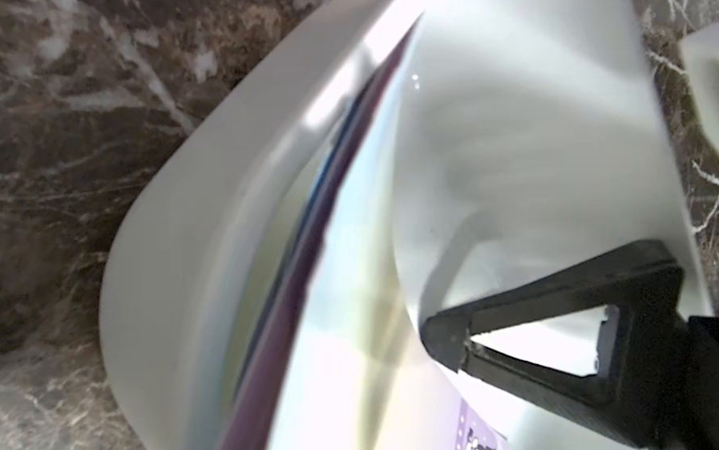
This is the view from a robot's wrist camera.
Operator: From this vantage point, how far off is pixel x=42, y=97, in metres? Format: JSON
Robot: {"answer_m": 0.111}
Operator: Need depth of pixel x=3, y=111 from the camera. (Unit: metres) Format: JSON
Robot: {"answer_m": 0.105}
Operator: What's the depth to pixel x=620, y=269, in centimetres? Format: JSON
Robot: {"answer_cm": 18.7}
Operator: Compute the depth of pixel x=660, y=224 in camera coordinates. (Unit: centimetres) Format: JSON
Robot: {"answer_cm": 19.2}
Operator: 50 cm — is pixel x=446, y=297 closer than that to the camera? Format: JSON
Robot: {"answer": true}
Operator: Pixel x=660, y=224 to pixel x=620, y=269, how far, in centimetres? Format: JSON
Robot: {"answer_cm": 1.9}
